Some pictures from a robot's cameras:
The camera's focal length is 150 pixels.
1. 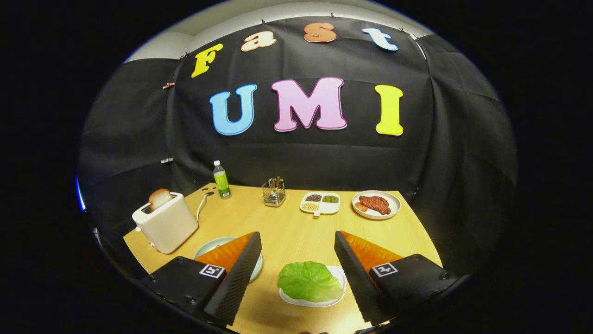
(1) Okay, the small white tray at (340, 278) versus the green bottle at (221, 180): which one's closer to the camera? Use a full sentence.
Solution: Looking at the small white tray at (340, 278) and the green bottle at (221, 180), what sits nearer the lens is the small white tray.
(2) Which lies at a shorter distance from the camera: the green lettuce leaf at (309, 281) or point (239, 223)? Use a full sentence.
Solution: In the depth comparison of the green lettuce leaf at (309, 281) and point (239, 223), the closer one is the green lettuce leaf at (309, 281).
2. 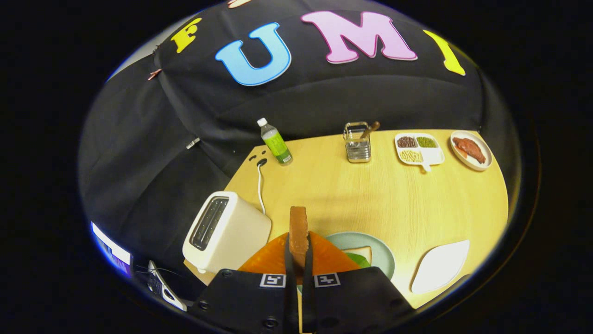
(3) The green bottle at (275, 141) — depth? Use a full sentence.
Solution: The green bottle at (275, 141) lies at roughly 534 mm from the camera.
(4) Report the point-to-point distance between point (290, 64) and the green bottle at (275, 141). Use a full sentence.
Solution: The straight-line distance between point (290, 64) and the green bottle at (275, 141) is 370 mm.
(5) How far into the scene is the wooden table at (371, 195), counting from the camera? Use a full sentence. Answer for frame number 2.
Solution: Looking through the camera, the wooden table at (371, 195) is about 369 mm away.
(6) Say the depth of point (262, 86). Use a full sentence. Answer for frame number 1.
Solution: Relative to the camera, point (262, 86) sits at a depth of 676 mm.
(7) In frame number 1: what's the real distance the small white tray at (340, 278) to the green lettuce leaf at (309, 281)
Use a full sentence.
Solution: Measured in 3D, the distance from the small white tray at (340, 278) to the green lettuce leaf at (309, 281) is 76 mm.
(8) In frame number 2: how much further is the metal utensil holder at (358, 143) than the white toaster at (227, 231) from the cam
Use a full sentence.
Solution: The additional distance from the camera to the metal utensil holder at (358, 143), beyond the white toaster at (227, 231), is 177 mm.
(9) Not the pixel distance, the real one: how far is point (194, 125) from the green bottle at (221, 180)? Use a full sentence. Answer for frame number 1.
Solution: As the crow flies, point (194, 125) to the green bottle at (221, 180) is 581 mm.
